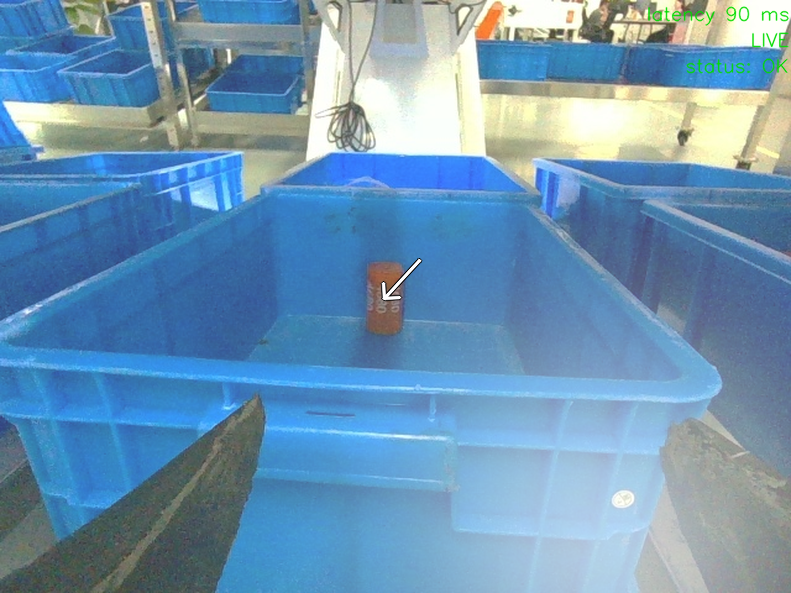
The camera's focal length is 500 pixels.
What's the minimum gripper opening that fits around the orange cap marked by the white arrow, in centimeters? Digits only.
4.0
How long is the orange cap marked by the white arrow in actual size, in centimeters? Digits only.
8.5
